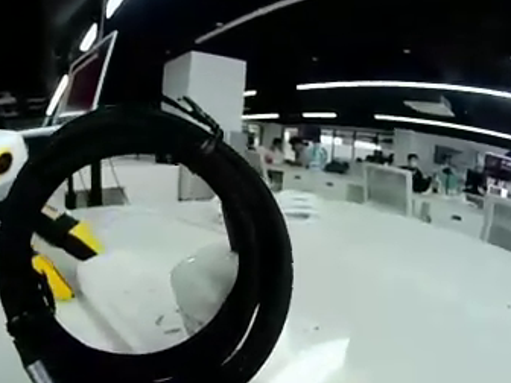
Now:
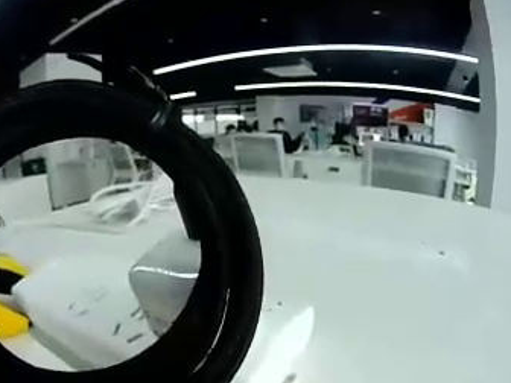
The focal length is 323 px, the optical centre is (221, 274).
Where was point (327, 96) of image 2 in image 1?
[462, 140]
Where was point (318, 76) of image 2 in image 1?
[455, 118]
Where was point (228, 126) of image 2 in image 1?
[366, 155]
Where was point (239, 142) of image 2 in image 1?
[371, 172]
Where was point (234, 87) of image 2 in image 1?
[374, 115]
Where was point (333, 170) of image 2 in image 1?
[456, 219]
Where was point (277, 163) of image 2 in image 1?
[404, 201]
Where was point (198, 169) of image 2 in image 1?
moved
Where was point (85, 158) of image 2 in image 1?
hidden
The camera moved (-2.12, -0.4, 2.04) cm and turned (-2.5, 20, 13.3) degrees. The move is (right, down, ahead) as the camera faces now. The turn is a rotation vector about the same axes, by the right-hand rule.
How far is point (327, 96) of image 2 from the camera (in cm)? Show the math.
In image 1: (462, 140)
Lens distortion: too large to triangulate
Estimated depth ≈ 446.9 cm
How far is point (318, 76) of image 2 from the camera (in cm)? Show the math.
In image 1: (455, 118)
Lens distortion: too large to triangulate
Estimated depth ≈ 440.0 cm
